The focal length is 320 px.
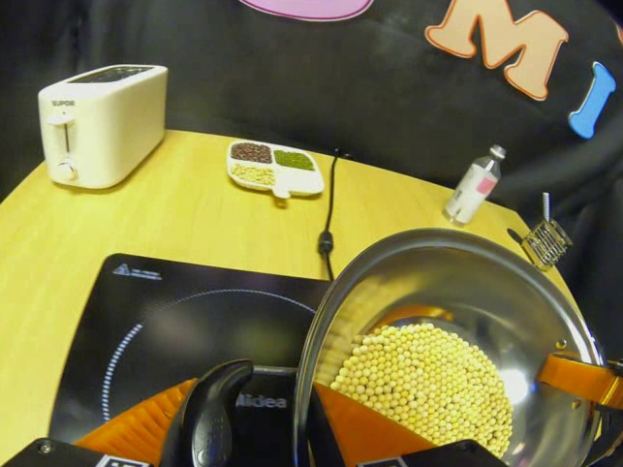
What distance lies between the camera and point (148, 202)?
0.36 meters

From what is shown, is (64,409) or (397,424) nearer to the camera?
(397,424)

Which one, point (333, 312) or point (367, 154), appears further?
point (367, 154)

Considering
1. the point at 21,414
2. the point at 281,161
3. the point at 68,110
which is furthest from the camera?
the point at 281,161

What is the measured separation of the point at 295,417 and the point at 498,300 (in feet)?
0.66

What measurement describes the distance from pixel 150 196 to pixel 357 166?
41.8cm

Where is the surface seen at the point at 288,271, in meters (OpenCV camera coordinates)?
(-0.026, 0.049, 0.344)

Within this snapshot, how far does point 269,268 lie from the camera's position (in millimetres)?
340

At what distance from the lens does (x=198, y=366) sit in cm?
17.7

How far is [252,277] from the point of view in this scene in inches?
10.06

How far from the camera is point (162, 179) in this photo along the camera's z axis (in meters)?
0.41

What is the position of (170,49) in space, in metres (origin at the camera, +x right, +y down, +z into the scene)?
(-0.251, -0.420, 0.462)

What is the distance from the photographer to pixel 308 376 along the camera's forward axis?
108 mm

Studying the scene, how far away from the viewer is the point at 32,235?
256 millimetres

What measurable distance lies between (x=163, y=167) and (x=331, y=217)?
0.906ft

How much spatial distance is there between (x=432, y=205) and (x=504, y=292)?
1.378 ft

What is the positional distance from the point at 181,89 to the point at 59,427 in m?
0.65

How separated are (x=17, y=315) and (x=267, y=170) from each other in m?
0.41

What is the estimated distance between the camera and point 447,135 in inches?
24.17

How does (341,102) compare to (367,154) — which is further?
(367,154)

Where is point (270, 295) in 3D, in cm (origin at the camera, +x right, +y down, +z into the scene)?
(-3.3, 5.7, 24.7)

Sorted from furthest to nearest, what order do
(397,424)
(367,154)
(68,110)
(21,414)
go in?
(367,154)
(68,110)
(21,414)
(397,424)

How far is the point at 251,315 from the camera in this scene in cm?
22.6
